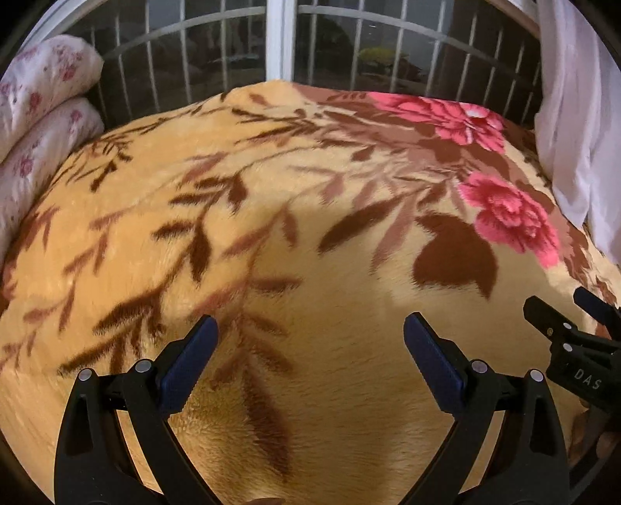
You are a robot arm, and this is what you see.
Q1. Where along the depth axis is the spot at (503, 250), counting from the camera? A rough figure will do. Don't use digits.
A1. nineteen centimetres

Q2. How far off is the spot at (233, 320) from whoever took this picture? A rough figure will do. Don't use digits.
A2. thirteen centimetres

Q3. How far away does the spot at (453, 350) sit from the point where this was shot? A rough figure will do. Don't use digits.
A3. eight centimetres

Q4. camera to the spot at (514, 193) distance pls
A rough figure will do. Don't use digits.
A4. twenty-five centimetres

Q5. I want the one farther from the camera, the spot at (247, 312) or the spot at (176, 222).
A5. the spot at (176, 222)

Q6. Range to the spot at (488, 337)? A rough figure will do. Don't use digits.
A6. thirteen centimetres

